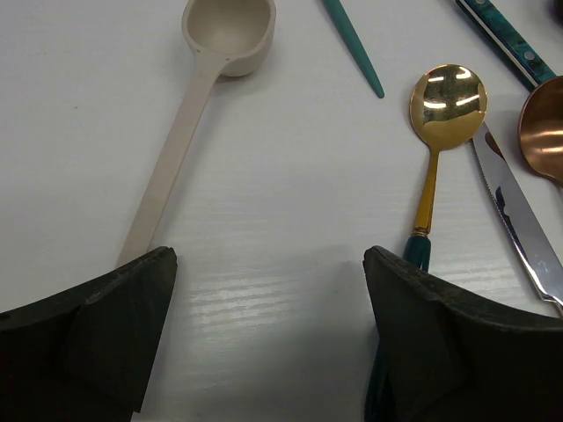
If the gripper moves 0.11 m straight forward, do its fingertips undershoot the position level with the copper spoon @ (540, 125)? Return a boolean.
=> false
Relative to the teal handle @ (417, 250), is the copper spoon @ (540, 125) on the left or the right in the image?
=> right
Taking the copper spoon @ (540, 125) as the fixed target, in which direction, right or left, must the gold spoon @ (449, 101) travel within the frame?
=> right
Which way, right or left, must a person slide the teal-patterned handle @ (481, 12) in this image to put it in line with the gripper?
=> left
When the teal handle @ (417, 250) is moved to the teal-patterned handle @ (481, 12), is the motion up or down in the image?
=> up
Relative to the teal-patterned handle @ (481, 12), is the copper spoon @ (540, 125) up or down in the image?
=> down
